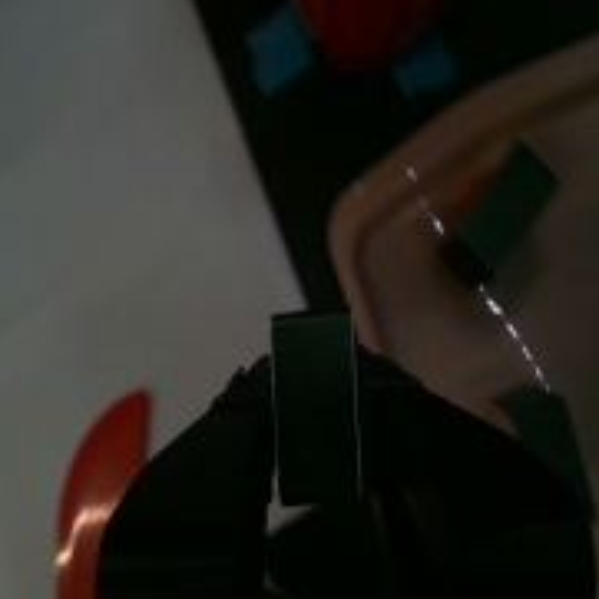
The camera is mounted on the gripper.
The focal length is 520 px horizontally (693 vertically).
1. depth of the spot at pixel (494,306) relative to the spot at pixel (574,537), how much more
169 millimeters.
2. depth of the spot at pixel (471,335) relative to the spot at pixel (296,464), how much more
134 millimeters.
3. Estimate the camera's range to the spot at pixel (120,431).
244 millimeters.
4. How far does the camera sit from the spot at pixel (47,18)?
254 millimeters.
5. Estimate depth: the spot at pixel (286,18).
253 millimeters.
